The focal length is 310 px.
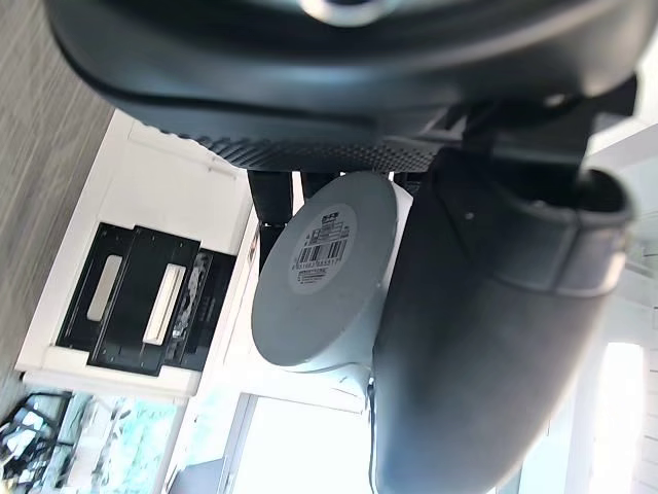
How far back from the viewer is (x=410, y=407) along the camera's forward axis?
60 mm

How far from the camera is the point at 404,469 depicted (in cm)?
6.6

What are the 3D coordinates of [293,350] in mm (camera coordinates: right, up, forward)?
(-14, -25, 85)

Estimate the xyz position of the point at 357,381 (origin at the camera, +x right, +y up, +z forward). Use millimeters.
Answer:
(4, -31, 80)

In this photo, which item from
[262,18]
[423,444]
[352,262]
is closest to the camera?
[262,18]

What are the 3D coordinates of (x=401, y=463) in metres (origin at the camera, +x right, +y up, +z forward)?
(0.012, -0.043, 0.065)

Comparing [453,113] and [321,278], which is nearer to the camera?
[453,113]

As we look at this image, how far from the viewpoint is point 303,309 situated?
0.090 metres

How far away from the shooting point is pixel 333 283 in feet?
0.280

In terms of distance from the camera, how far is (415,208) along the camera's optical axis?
63 mm

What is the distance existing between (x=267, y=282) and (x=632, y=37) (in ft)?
0.349

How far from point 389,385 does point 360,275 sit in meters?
0.027

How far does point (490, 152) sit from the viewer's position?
0.161 ft

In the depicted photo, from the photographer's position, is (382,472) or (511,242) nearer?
(511,242)

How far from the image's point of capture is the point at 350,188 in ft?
0.341

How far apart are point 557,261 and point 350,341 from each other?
4.7 centimetres

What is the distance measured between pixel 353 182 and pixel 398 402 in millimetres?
70

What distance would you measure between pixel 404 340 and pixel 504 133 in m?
0.040

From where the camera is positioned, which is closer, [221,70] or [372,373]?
[221,70]

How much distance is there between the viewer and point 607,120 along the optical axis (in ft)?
0.152

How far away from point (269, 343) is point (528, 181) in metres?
0.081

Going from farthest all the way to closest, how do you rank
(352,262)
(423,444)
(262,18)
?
(352,262) → (423,444) → (262,18)

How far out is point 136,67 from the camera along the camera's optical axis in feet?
0.149
